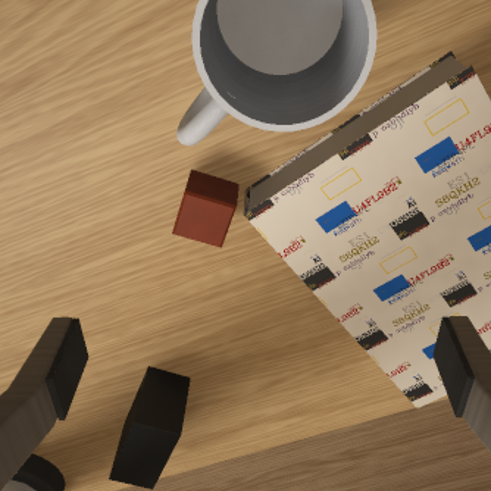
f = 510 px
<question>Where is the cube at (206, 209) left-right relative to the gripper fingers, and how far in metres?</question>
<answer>For the cube at (206, 209): 0.03 meters left.</answer>
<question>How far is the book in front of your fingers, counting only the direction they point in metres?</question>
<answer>0.16 meters along the approach axis.</answer>
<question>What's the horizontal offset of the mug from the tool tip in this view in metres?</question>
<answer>It comes to 0.01 meters right.</answer>
